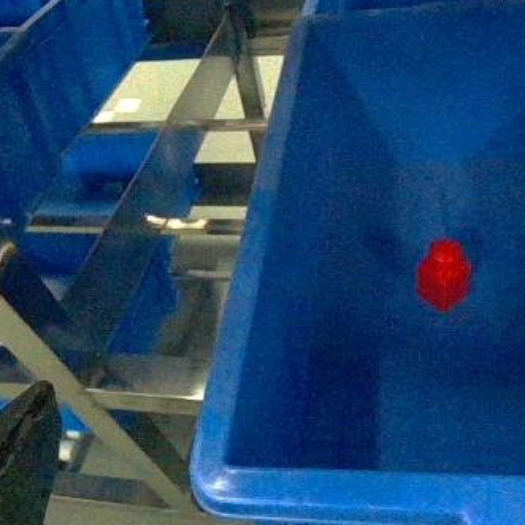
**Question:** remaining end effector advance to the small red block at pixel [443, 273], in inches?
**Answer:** 14.4 in or so.

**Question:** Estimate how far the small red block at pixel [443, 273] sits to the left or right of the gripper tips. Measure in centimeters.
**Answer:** From here, 12.9 cm right.

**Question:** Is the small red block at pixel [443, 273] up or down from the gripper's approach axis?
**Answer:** Move down.

